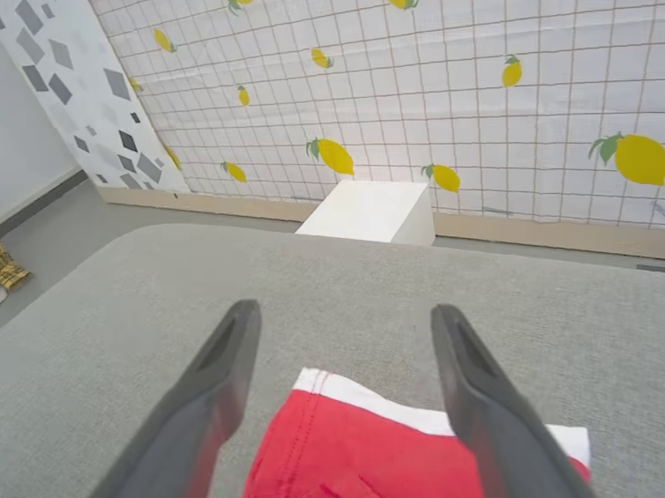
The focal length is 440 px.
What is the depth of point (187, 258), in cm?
52.1
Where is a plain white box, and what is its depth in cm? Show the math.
Pixel: (371, 211)
Endpoints: (317, 207), (431, 214)
Apparent span = sqrt((431 - 317)^2 + (214 - 207)^2) = 114 px
True span: about 24.5 cm
Depth = focal length * true span / apparent span = 440 * 24.5 / 114 = 94.6 cm
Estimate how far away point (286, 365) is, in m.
0.34
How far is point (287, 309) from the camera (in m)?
0.40
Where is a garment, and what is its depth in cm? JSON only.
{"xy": [363, 497], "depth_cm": 21.2}
